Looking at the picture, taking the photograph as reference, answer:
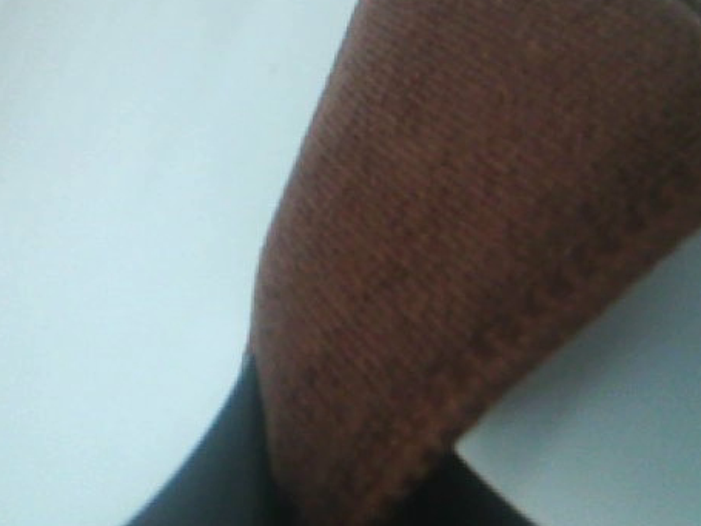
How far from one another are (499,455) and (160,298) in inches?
5.30

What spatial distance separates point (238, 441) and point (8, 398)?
10.43 inches

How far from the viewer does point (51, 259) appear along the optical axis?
0.312 m

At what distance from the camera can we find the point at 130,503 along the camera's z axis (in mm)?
299

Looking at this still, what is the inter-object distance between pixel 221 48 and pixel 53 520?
198mm

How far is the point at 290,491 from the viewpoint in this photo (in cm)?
8.5

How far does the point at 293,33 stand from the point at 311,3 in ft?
0.040

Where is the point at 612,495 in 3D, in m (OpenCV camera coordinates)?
(0.078, 0.069, 0.245)

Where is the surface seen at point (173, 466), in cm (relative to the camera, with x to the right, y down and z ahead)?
(-6.7, 7.6, 29.3)

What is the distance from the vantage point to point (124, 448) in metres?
0.299

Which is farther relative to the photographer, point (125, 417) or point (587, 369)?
point (125, 417)

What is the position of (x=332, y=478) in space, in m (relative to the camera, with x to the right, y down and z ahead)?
(-0.002, 0.022, 0.080)

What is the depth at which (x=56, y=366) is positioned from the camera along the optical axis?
0.311 m

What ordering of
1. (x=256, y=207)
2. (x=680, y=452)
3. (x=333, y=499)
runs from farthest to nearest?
(x=256, y=207), (x=680, y=452), (x=333, y=499)

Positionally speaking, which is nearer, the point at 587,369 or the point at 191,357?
the point at 587,369

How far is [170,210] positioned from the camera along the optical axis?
0.292 meters

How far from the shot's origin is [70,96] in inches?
12.15

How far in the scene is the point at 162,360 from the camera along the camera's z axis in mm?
293

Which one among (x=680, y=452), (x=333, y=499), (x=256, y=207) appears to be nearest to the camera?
(x=333, y=499)

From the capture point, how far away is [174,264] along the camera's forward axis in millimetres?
291

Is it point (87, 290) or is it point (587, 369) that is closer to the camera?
point (587, 369)

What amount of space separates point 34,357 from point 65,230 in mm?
54

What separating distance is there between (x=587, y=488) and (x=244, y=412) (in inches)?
7.05
